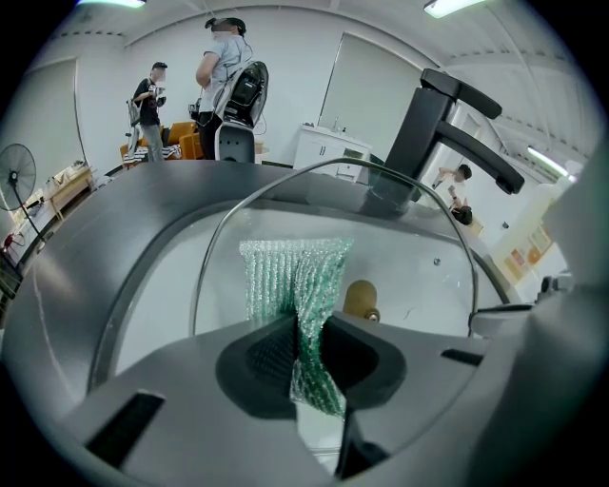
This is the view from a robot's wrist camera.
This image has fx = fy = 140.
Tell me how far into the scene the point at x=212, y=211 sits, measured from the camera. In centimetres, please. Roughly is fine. 10 centimetres.
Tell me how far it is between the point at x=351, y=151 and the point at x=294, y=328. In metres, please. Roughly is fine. 2.30 metres.
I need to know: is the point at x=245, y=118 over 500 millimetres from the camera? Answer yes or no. Yes.
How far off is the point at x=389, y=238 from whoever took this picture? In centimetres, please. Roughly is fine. 16 centimetres.
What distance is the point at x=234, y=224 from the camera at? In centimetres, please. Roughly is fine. 12 centimetres.
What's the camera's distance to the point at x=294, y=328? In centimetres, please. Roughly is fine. 9 centimetres.
